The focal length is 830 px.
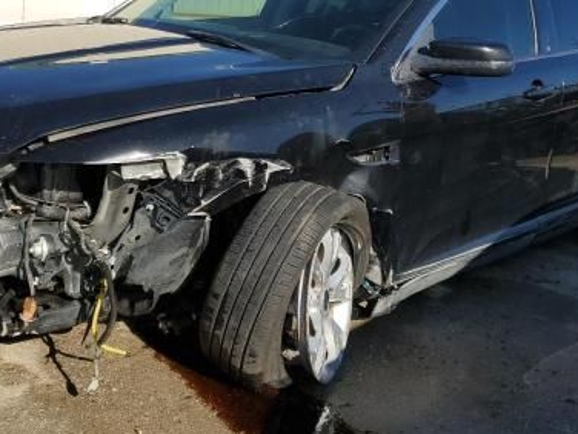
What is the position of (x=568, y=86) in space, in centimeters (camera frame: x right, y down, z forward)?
(138, -65, 423)

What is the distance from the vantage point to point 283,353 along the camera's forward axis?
10.2 feet

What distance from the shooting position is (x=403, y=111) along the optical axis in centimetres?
326

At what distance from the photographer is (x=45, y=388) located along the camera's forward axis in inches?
119

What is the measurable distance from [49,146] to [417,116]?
5.02 feet

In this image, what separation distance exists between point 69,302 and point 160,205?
0.42 metres

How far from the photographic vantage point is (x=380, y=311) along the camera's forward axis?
351 cm

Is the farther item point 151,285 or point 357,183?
point 357,183

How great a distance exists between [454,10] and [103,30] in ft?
5.03

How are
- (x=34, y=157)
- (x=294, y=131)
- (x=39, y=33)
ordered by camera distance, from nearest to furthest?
(x=34, y=157)
(x=294, y=131)
(x=39, y=33)

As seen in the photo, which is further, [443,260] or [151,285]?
[443,260]

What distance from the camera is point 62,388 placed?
9.95 ft

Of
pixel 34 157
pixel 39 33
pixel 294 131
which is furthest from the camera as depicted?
pixel 39 33

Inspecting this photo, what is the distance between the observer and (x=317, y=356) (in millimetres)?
3158

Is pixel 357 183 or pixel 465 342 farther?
pixel 465 342

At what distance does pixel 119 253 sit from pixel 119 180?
23 centimetres

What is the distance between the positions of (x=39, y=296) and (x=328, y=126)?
3.83 feet

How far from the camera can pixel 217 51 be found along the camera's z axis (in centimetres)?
320

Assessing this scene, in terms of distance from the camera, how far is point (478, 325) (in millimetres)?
4034

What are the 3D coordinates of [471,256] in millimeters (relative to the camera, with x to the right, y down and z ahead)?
(838, 180, 3922)

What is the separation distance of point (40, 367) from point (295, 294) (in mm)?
1041

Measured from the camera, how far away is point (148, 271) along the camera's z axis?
261cm

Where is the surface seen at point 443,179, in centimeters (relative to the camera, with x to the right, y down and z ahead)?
(64, -16, 353)
